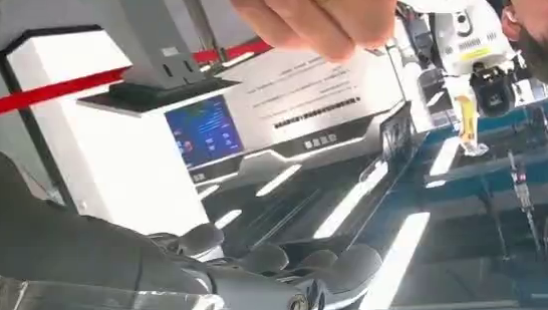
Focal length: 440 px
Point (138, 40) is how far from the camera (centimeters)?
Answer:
165
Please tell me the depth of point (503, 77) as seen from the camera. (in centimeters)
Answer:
189
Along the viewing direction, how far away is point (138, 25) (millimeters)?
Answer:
1662
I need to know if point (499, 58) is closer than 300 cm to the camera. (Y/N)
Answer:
Y.
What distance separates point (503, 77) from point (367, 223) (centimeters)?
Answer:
208
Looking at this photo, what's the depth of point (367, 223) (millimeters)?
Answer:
3734
